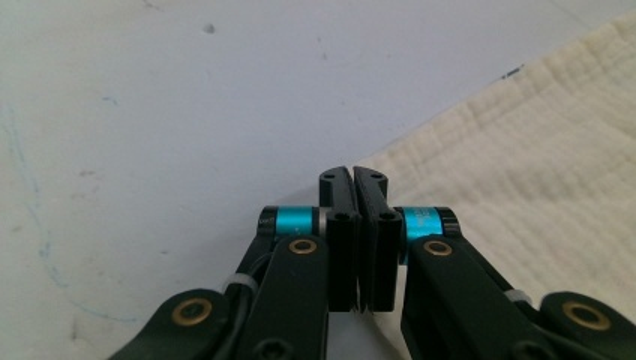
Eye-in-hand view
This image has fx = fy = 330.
what's the real distance the surface at [83, 84] to the surface at [561, 53]
Use centimeters. Round it. Answer in a sentence.
Answer: Going straight from the surface at [83, 84] to the surface at [561, 53] covers 24 centimetres.
Am I right that the surface at [411, 92] is closer to the camera than the surface at [339, 224], or not? Answer yes or no.
Answer: No
Distance of the surface at [165, 269] from the lens, in centimeters? Round it. Answer in a sentence.
Answer: The surface at [165, 269] is at a depth of 11 centimetres.
For my depth test, please say which of the surface at [437, 254] and the surface at [83, 84] is the farther object. Answer in a sentence.
Answer: Of the surface at [437, 254] and the surface at [83, 84], the more remote from the camera is the surface at [83, 84].
In three-dimensional space, how far apart are the surface at [165, 269] and the surface at [411, 92], in centimeters? Round it. Answer in a sentence.
Answer: Measured point to point, the surface at [165, 269] and the surface at [411, 92] are 13 centimetres apart.
Depth of the surface at [149, 80] from the viewer, in centimeters? Round it. Answer in a sentence.
Answer: The camera is separated from the surface at [149, 80] by 14 centimetres.
camera to the surface at [561, 53] distance pls
Use centimeters. Round it. Answer in a sentence.
Answer: From where the picture was taken, the surface at [561, 53] is about 18 centimetres away.
How much is the distance from the surface at [339, 224] to the surface at [437, 254], in centimeters? Round it. Answer in a sentence.
Answer: The distance of the surface at [339, 224] from the surface at [437, 254] is about 2 centimetres.
